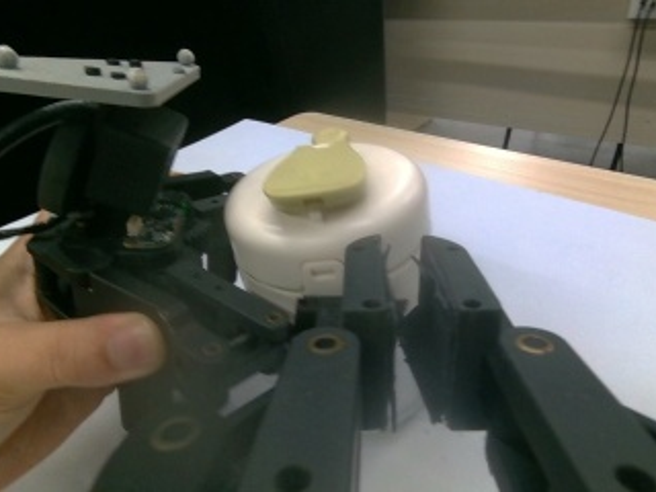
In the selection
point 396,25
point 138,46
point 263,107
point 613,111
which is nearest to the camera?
point 138,46

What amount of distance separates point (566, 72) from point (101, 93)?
1.412 m

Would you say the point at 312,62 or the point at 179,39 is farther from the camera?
the point at 312,62

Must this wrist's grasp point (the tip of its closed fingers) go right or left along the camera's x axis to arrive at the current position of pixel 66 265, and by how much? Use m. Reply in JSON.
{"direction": "left", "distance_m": 0.098}

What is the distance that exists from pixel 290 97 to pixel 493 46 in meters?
0.711

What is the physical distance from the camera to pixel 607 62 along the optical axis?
1147 mm

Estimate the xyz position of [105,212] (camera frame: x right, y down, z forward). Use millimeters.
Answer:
(-75, -11, 157)

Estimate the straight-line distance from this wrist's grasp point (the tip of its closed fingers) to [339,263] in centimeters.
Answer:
3.6

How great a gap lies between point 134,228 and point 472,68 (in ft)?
4.838

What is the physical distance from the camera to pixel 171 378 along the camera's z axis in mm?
138

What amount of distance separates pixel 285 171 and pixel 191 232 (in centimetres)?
5.6

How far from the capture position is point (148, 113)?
15.1 centimetres

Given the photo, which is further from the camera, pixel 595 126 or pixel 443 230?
pixel 595 126

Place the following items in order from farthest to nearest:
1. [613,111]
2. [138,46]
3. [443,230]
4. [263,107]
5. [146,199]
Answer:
[613,111]
[263,107]
[138,46]
[443,230]
[146,199]

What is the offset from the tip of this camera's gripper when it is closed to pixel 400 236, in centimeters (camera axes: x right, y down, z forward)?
(0.7, -1.0, 3.9)

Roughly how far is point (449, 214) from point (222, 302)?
0.239 meters

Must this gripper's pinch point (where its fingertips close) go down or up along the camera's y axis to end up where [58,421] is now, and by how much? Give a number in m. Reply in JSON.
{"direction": "down", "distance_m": 0.061}

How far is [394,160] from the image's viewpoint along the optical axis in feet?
0.566

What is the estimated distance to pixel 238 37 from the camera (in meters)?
0.897

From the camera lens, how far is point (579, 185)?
38.5 cm

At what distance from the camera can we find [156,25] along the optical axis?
77.7cm

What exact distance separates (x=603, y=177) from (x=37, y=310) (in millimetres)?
428

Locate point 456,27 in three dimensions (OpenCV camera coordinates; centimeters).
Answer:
(40.4, -68.7, 136.8)

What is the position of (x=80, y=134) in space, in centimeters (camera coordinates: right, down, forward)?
(-7.5, -3.4, 14.2)

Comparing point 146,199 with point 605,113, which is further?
point 605,113

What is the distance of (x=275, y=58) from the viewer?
97.8cm

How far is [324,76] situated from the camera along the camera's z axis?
111.0cm
